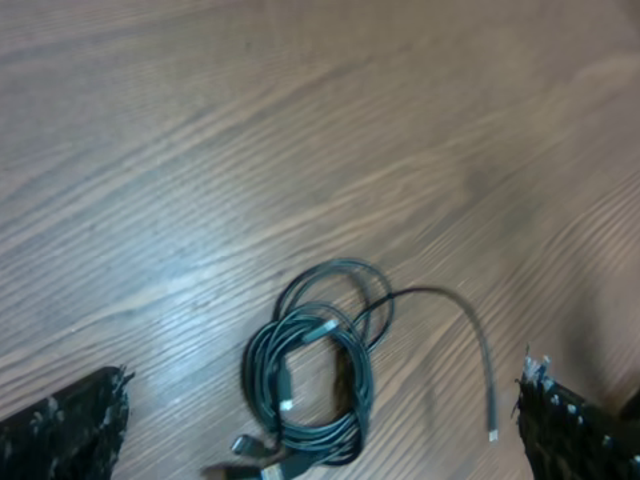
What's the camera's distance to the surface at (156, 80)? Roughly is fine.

roughly 0.38m

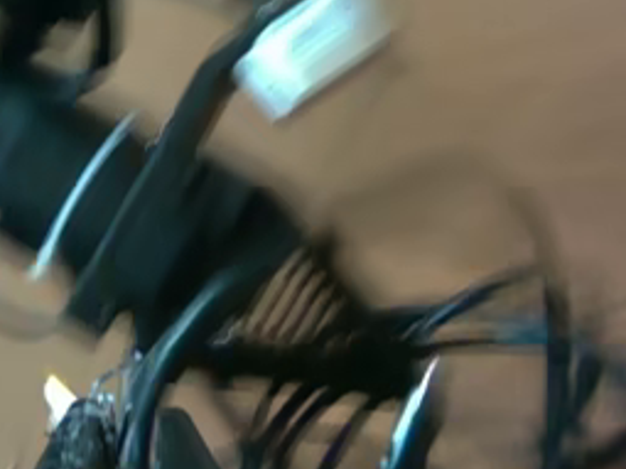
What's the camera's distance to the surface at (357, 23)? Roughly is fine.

roughly 0.25m

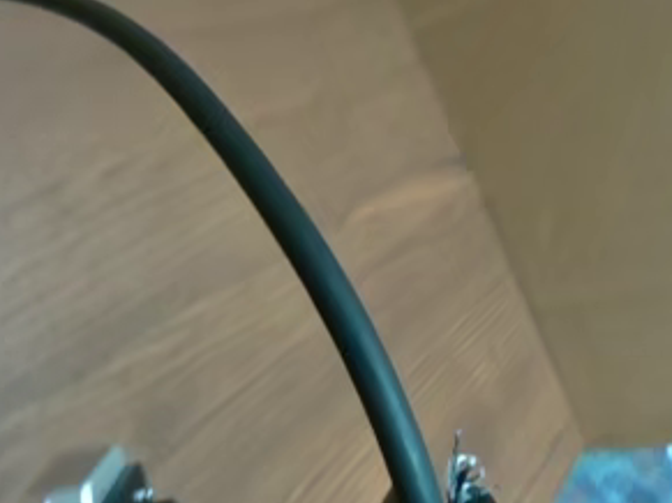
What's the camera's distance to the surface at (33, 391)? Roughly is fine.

roughly 0.49m

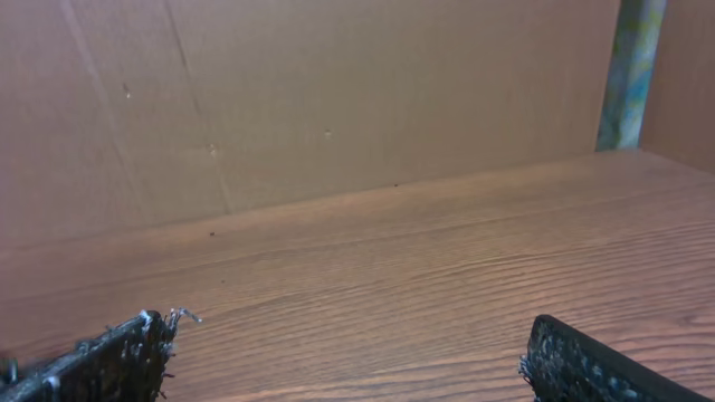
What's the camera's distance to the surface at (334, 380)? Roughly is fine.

roughly 0.30m

